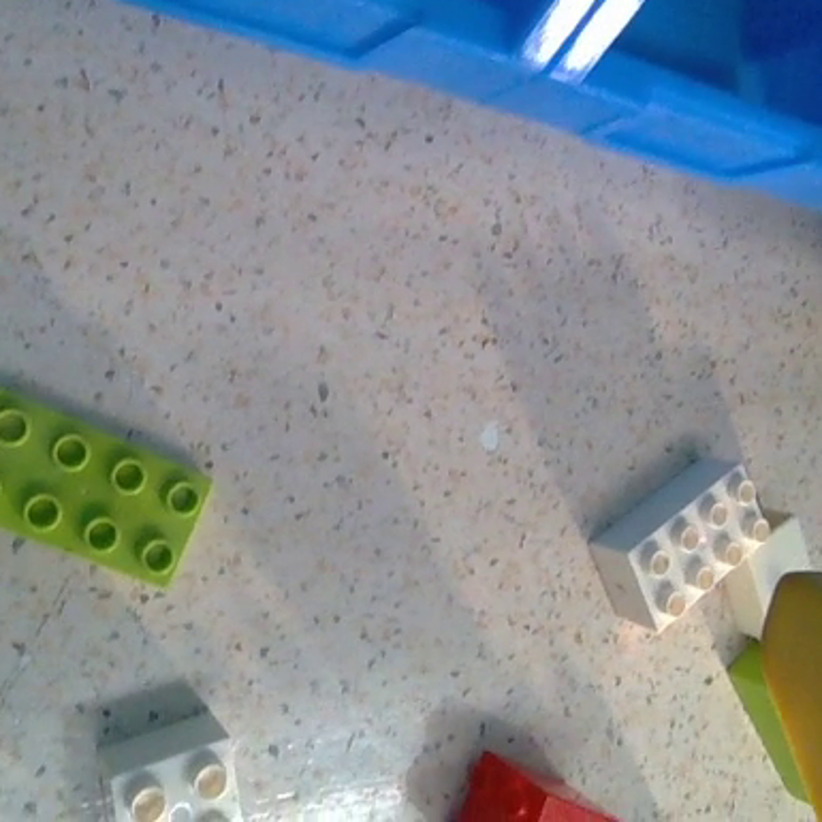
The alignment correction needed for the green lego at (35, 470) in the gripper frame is 7.9 cm to the left and 5.9 cm down.
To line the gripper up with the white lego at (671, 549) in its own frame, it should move 11.1 cm to the right and 13.1 cm down.
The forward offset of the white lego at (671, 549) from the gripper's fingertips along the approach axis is 15.1 cm.
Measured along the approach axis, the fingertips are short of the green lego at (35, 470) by 9.9 cm.
